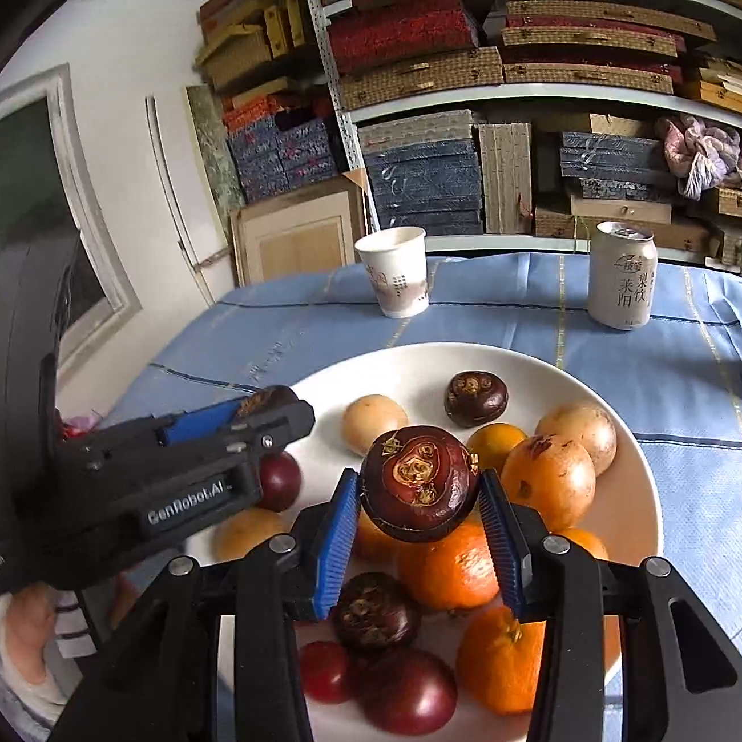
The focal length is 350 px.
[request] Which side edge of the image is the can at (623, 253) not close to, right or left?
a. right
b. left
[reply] b
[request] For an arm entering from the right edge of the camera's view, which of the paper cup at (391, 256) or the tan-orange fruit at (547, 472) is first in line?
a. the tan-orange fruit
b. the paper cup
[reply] a
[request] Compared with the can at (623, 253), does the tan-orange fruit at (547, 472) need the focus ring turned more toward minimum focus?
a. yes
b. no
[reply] a
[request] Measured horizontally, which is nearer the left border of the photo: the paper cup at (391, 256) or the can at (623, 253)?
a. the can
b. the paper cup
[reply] b
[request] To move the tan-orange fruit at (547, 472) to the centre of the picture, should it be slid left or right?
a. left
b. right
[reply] a
